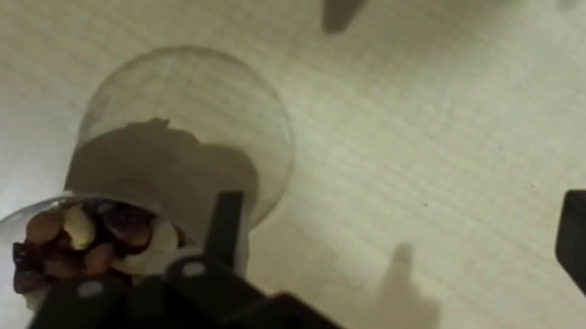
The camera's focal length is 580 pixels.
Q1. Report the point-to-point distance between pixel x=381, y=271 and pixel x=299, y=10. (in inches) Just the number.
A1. 5.2

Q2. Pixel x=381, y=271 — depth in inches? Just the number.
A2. 11.4

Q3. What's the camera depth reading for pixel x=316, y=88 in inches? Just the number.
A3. 10.0

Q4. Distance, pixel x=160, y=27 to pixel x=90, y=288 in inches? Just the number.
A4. 6.0

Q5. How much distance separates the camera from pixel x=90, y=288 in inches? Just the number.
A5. 4.2

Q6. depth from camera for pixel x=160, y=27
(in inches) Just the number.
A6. 9.3

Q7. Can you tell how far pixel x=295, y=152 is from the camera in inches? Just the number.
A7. 10.3

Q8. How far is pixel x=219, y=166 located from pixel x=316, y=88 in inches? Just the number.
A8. 2.2

